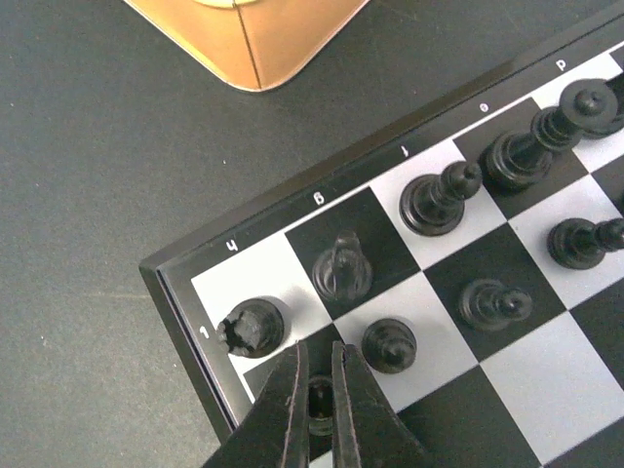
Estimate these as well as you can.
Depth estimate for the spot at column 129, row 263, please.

137 millimetres.

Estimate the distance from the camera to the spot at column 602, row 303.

113 millimetres.

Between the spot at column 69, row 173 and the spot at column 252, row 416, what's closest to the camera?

The spot at column 252, row 416.

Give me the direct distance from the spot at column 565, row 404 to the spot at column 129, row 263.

147 millimetres.

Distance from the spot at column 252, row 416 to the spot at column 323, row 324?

56 millimetres.

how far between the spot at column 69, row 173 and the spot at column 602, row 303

188 millimetres.

